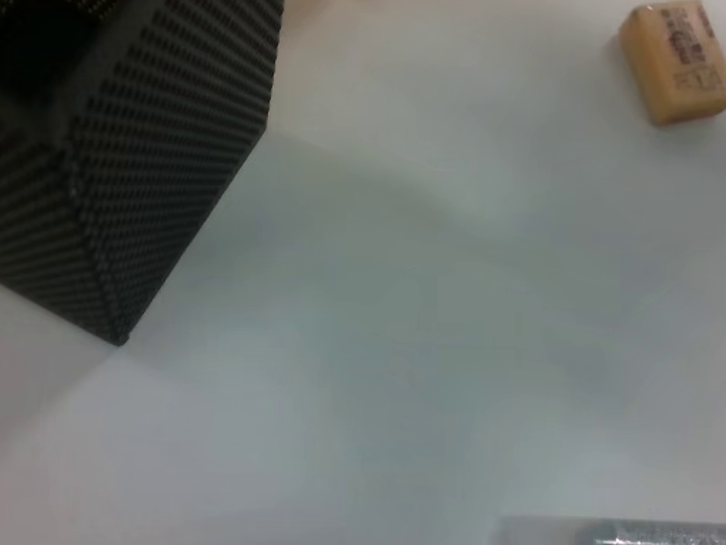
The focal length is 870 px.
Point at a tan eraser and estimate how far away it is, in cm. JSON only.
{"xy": [678, 62], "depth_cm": 24.3}
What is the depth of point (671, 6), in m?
0.249
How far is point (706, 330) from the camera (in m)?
0.231
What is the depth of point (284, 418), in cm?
20.8
